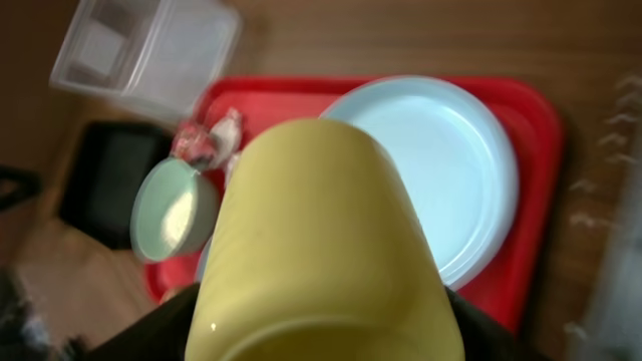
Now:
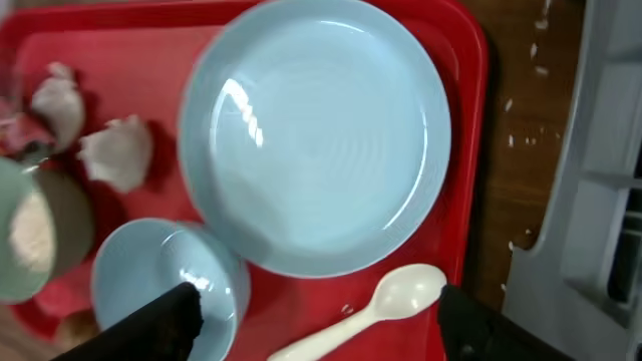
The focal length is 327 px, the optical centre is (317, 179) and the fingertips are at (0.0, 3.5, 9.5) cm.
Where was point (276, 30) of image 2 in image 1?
[381, 101]
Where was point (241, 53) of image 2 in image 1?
[352, 115]
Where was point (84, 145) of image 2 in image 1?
[231, 161]
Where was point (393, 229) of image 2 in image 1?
[448, 271]
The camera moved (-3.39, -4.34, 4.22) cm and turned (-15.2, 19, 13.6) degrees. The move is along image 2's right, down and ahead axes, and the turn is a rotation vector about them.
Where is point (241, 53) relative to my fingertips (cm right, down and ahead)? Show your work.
Same point in image 1: (352, 115)
Lens distortion: small
Without the rotation = (352, 115) rotated by (15.2, -19, -13.6) degrees = (211, 20)
Disparity in y = 20 - 53 = -33 px
Pixels from centre = 20 - 179 = -159 px
Depth = (focal length * move down - pixels from centre * move ahead) / disparity = (327 * (-4.34) - (-159) * 4.22) / (-33) = (-1419.18 - (-670.98)) / (-33) = -748.2 / (-33) = 22.7 cm
Right of the camera = (x - centre x) * depth / focal length = (241 - 317) * 22.7 / 327 = -5.3 cm
Down from the camera = (y - centre y) * depth / focal length = (53 - 179) * 22.7 / 327 = -8.7 cm
From the fingertips = (right, down, depth) - fingertips = (-5.3, -8.7, 22.7) - (0.0, 3.5, 9.5) = (-5.3, -12.2, 13.2) cm
If I closed now, would that point be between the fingertips? no
